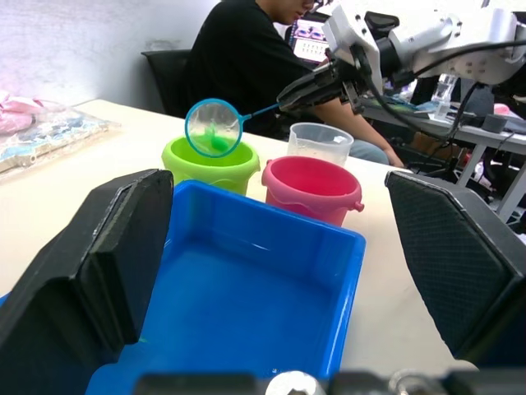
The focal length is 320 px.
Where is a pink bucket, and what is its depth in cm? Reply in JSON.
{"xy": [318, 185], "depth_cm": 39.3}
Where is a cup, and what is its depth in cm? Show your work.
Location: (228, 172)
Edge pixels: (161, 155), (257, 171)
Size in the image = √((257 − 161)² + (171 − 155)²) = 97 px
Real size ≈ 10.6 cm
Distance = focal length × real size ÷ size in the image = 320 × 10.6 ÷ 97 = 35.0 cm
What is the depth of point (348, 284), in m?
0.24
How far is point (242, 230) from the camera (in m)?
0.33
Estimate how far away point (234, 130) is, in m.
0.38
